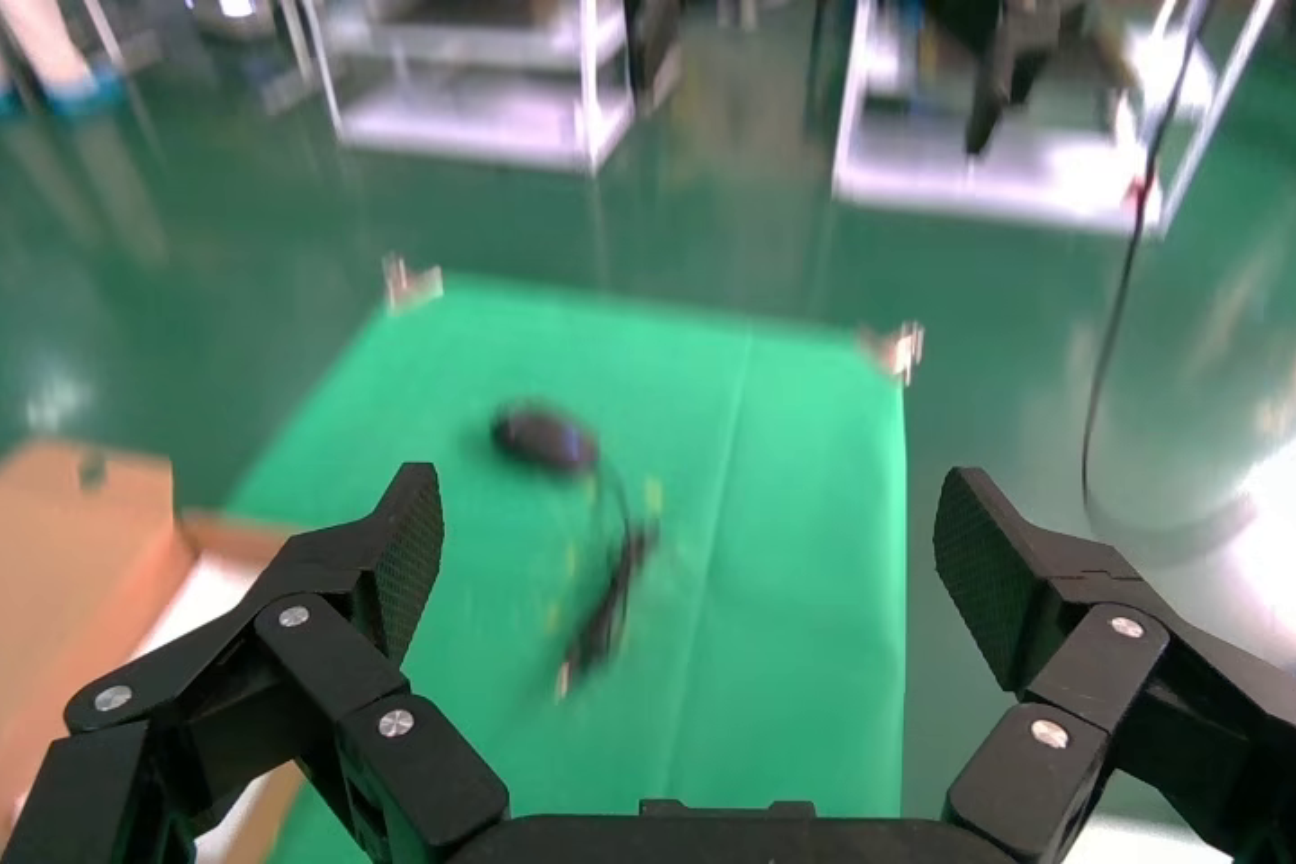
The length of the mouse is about 10.1 centimeters.
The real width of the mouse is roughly 5.7 centimeters.
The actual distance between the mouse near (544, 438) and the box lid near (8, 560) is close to 43.0 centimeters.
